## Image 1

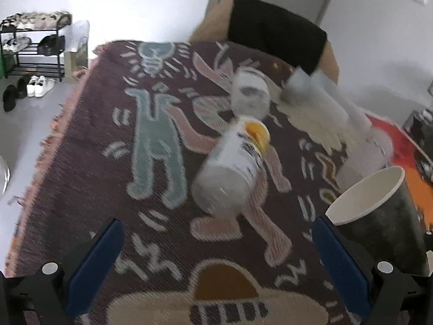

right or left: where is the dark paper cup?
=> right
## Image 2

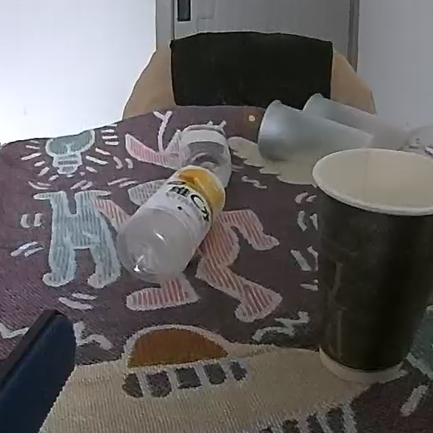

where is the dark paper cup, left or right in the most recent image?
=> right
